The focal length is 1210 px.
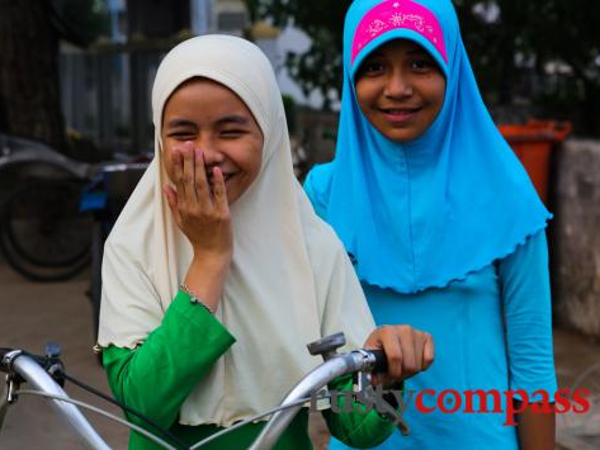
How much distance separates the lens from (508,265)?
238 centimetres

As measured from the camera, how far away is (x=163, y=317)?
6.29 feet

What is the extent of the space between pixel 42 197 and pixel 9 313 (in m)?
1.31

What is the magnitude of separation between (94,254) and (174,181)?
5.34 metres

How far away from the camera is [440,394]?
7.88ft

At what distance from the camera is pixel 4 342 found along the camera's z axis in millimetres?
7281

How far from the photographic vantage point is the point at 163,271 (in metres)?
1.92

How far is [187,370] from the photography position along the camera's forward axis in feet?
5.98

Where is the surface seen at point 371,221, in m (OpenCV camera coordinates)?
(0.14, -0.01, 2.45)

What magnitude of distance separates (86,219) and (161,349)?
7993 millimetres

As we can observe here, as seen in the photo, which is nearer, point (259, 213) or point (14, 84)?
point (259, 213)

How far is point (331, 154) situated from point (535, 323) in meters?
6.84

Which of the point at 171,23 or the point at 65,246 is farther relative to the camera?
the point at 171,23

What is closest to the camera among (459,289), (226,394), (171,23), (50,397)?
(50,397)

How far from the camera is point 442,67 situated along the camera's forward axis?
2.37m

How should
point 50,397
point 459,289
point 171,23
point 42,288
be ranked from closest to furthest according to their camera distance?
point 50,397
point 459,289
point 42,288
point 171,23

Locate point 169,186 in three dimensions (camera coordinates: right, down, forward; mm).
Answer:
(-202, -59, 1862)

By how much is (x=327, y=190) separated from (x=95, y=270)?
455 centimetres

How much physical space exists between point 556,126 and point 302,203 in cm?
576

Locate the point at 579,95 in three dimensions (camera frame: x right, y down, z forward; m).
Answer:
(2.12, -0.98, 9.24)

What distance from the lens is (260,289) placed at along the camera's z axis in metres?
1.97

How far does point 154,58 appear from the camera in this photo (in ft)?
52.1

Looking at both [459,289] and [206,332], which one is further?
[459,289]
